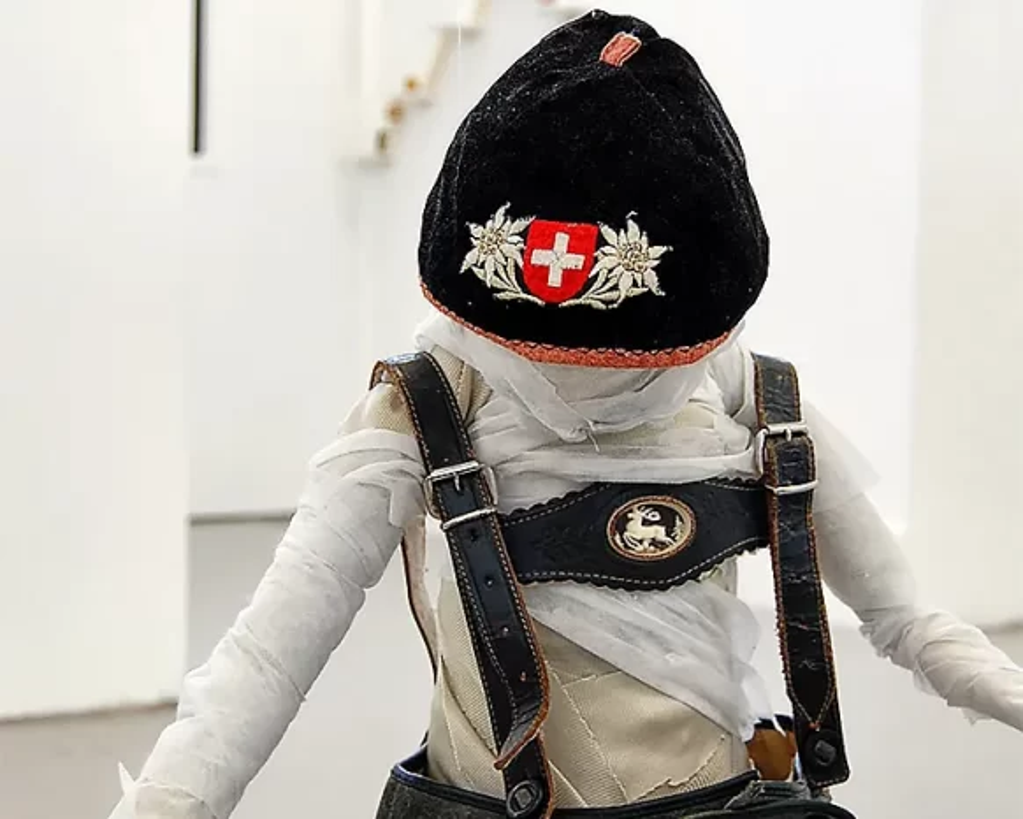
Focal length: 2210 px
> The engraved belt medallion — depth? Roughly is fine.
Roughly 117 cm.
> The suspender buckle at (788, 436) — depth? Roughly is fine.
Roughly 122 cm.
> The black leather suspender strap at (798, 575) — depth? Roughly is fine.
Roughly 120 cm.
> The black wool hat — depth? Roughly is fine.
Roughly 110 cm.
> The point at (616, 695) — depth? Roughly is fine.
Roughly 118 cm.
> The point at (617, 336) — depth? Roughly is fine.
Roughly 110 cm.
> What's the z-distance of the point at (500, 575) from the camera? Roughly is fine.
Roughly 114 cm.
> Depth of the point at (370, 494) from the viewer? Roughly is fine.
Roughly 118 cm.
